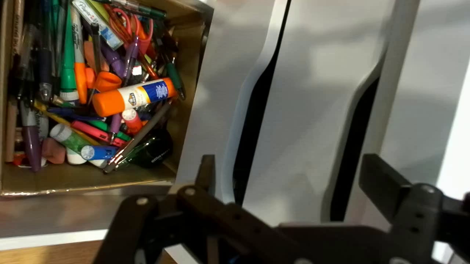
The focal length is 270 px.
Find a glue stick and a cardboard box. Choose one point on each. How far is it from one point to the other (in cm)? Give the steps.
Glue stick: pixel (136, 96), depth ≈ 32.4 cm
Cardboard box: pixel (91, 183), depth ≈ 31.6 cm
Gap across the image ≈ 11.4 cm
Depth gap = 32.4 − 31.6 = 0.8 cm
Distance = √(gap across the image² + depth gap²) = √(11.4² + 0.8²) = 11.4 cm
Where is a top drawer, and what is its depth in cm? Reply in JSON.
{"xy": [304, 91], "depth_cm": 23.9}
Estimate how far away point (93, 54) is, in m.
0.329
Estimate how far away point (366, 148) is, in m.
0.184
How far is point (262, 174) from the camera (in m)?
0.259
